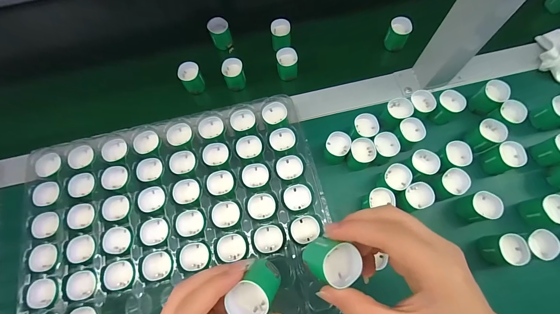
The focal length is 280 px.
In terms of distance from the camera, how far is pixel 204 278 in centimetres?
17.7

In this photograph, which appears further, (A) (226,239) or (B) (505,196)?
(B) (505,196)

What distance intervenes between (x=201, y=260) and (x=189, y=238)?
0.027 m

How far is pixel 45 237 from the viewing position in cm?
30.9

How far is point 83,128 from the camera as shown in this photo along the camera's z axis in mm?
1675

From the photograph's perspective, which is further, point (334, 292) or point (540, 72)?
point (540, 72)

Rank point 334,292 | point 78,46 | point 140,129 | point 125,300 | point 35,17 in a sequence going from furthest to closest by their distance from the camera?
point 78,46 → point 35,17 → point 140,129 → point 125,300 → point 334,292

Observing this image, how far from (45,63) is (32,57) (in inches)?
2.07

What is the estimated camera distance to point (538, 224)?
0.979 feet

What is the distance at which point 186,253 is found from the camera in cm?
29.4

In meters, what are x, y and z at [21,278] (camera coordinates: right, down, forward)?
(-0.269, 0.127, 0.289)

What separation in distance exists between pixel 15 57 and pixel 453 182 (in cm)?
182.2

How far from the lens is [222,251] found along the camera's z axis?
293 mm

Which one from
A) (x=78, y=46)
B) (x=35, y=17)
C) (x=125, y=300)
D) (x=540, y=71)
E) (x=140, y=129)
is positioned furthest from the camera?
(x=78, y=46)

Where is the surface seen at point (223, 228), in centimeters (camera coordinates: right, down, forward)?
(-6.2, 7.8, 30.2)

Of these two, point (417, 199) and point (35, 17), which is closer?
point (417, 199)

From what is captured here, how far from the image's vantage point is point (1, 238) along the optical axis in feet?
1.120

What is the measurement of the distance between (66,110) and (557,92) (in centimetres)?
199.3

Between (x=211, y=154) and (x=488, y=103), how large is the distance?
0.346 metres

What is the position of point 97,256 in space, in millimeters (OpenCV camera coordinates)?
(-192, 105, 291)

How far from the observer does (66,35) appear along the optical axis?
1.330 m

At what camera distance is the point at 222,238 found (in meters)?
0.296

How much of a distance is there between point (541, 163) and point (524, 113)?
0.217 feet
